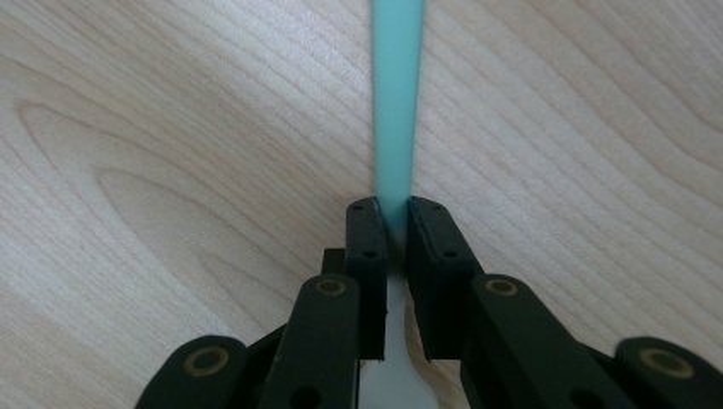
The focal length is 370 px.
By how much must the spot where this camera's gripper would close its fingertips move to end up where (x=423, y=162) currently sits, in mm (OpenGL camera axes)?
(9, 18, 7)

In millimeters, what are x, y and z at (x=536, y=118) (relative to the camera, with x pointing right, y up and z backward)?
(51, 25, -108)

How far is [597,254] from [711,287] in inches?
1.46

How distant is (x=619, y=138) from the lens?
0.11 m

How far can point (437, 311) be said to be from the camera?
3.02 inches

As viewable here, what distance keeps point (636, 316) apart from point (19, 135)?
19.3 cm

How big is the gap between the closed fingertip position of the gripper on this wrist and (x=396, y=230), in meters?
0.02

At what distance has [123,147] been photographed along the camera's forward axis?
0.11 metres

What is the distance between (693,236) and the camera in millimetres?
111

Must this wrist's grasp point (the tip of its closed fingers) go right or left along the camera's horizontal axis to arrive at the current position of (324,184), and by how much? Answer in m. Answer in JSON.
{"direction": "left", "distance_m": 0.019}

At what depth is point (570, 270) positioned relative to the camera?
0.369 feet

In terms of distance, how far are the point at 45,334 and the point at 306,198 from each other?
0.09 meters

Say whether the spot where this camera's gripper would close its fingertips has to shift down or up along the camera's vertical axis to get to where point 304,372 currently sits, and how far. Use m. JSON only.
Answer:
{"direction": "down", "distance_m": 0.016}

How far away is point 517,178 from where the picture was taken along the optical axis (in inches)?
4.31

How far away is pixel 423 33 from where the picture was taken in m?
0.10

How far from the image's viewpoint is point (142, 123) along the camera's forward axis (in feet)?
0.35

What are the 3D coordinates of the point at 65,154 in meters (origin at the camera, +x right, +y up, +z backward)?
(-0.086, 0.015, -0.107)

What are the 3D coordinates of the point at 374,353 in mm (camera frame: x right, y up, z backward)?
(3, -33, -81)

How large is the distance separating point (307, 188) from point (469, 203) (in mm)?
48

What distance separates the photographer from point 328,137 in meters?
0.11

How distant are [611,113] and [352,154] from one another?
0.08 metres

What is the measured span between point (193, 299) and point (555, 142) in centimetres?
11.8
